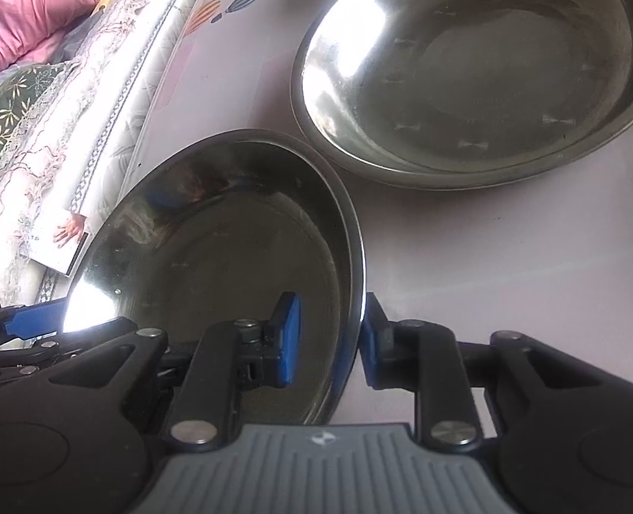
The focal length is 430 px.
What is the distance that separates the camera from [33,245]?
0.350 m

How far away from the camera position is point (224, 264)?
0.195m

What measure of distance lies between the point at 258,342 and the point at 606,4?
0.216 meters

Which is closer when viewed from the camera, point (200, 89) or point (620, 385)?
point (620, 385)

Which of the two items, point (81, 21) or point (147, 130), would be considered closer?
point (147, 130)

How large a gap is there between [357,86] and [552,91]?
0.103 metres

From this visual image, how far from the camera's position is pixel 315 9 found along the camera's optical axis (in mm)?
310

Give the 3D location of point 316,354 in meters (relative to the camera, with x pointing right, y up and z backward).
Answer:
(0.000, -0.034, -0.152)

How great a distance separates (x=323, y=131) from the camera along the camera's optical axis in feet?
0.589

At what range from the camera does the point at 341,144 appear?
17.4 cm

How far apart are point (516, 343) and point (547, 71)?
15.2cm

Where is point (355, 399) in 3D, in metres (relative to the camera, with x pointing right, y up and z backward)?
(0.014, -0.051, -0.153)

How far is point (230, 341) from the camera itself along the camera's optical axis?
0.090 m

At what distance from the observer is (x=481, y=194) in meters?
0.173

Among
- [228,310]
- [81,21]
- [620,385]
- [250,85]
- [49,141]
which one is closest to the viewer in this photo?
[620,385]

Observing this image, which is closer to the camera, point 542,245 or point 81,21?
point 542,245

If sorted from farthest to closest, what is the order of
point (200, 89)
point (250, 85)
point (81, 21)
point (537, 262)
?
point (81, 21)
point (200, 89)
point (250, 85)
point (537, 262)

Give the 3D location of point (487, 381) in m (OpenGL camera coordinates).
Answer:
(0.036, -0.028, -0.088)

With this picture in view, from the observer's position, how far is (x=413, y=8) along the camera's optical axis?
0.233 meters

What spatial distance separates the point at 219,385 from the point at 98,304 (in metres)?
0.165

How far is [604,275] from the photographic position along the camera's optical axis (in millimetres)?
132

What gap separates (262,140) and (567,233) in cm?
12.5

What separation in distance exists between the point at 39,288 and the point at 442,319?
0.385 meters
